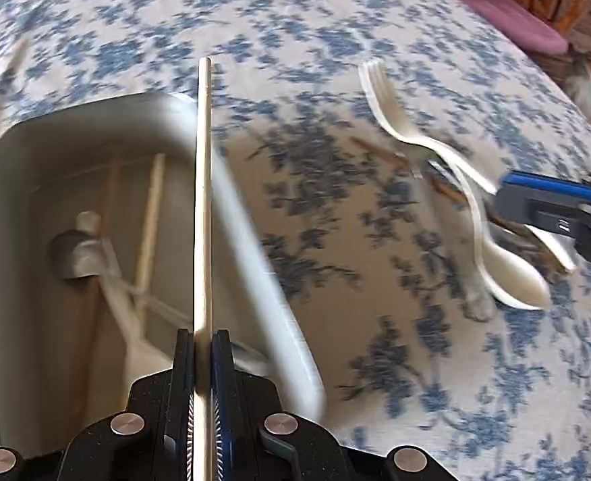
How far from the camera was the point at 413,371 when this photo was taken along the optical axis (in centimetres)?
21.6

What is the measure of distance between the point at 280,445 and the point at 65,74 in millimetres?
361

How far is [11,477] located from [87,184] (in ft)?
0.717

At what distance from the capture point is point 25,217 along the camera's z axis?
0.695 feet

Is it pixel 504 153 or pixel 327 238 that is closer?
pixel 327 238

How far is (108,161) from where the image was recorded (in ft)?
0.811

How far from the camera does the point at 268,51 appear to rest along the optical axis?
1.223 feet

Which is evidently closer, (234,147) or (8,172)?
(8,172)

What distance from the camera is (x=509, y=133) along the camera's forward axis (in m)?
0.379

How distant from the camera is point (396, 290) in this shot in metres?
0.245

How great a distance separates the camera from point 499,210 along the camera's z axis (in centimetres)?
18.4

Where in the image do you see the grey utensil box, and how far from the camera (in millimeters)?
[15,199], 201 millimeters

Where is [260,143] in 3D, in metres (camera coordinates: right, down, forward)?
(-0.024, -0.070, 0.293)

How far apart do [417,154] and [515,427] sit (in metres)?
0.213

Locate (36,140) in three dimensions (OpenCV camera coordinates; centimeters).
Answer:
(-15.1, -6.1, 20.7)

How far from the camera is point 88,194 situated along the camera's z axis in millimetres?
236

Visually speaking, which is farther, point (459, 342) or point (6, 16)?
point (6, 16)

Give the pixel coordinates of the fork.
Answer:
(400,118)

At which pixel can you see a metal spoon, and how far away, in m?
[76,253], 0.208 m

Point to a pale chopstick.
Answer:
(204, 199)

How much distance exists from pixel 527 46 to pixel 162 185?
1.104 m
